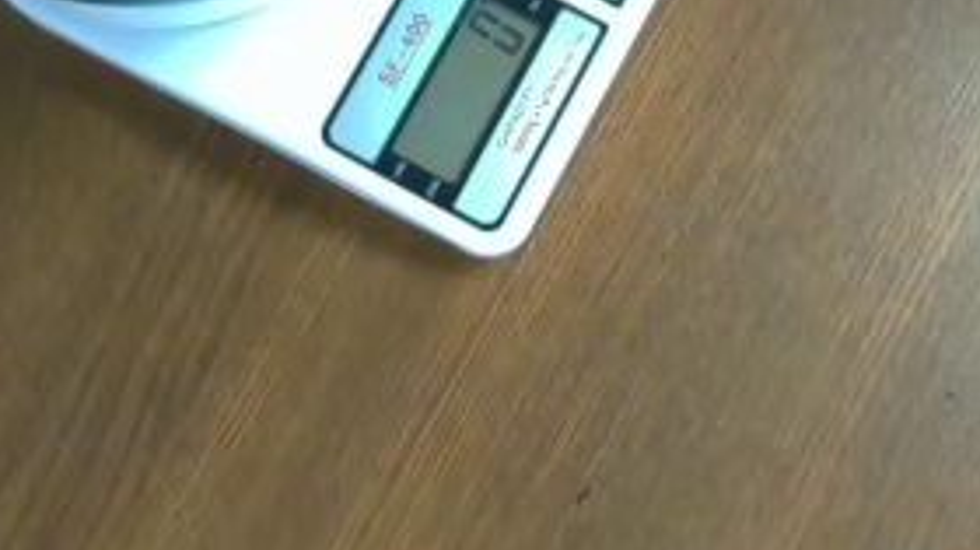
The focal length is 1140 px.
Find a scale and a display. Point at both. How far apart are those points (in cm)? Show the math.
Scale: pixel (411, 61), depth ≈ 31.5 cm
Display: pixel (488, 47), depth ≈ 31.7 cm
Difference in the image plane ≈ 2.2 cm
Depth difference = 31.7 − 31.5 = 0.2 cm
Straight-line distance = √(difference in the image plane² + depth difference²) = √(2.2² + 0.2²) = 2.2 cm
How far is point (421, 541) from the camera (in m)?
0.314
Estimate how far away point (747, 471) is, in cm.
31.3
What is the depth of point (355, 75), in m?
0.314
